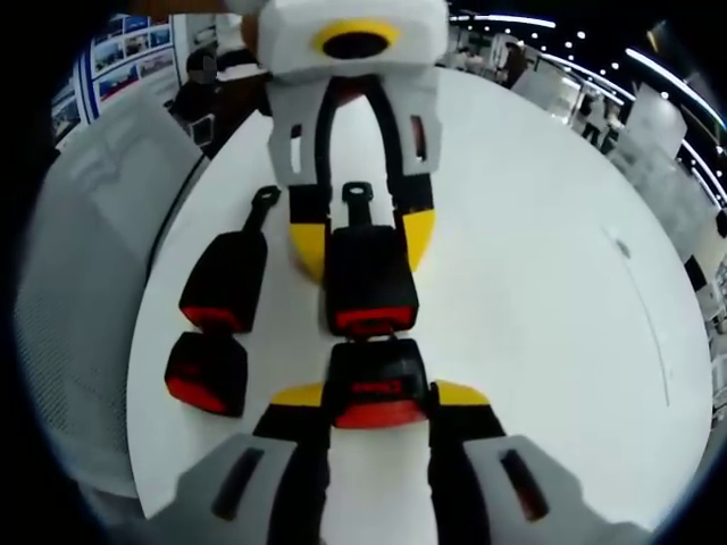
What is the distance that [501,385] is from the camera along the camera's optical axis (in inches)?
4.96

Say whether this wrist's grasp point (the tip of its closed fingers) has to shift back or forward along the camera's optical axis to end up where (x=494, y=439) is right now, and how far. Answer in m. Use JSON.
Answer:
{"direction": "back", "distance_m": 0.072}

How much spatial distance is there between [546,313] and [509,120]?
0.562 m

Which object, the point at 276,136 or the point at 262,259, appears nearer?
the point at 276,136

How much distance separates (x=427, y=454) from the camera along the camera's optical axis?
0.344 feet

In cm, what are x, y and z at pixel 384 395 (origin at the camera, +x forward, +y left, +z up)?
(10.2, -0.6, -5.5)

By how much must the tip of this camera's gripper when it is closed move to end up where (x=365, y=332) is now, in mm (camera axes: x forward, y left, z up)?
(4, 7, 32)

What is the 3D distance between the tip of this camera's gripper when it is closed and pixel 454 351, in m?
0.053

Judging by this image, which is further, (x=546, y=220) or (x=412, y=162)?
(x=546, y=220)

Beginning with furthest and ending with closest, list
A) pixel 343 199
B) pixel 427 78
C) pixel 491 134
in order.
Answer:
pixel 491 134, pixel 343 199, pixel 427 78

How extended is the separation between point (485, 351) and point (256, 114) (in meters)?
0.594

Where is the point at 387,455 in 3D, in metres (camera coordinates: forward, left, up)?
(0.105, -0.009, -0.098)

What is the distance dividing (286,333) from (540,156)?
0.497 m

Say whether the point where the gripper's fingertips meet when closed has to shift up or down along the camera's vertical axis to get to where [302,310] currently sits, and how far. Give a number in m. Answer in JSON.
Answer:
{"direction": "up", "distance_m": 0.040}

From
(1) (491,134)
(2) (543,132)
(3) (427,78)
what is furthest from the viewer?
(2) (543,132)

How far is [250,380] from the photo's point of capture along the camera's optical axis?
12.5 centimetres

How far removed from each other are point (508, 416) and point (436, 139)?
172mm

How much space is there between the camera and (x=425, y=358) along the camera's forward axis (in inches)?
5.42

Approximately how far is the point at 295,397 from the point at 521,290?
0.576 ft

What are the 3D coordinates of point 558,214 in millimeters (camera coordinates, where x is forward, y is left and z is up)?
(228, -237, 81)

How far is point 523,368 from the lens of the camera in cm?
13.1

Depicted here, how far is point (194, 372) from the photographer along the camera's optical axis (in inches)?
3.78

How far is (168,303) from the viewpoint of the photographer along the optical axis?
15.0 cm

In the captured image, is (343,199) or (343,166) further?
(343,166)

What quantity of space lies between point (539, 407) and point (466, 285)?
0.106 m

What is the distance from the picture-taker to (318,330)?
0.479 feet

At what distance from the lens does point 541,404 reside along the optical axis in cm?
11.5
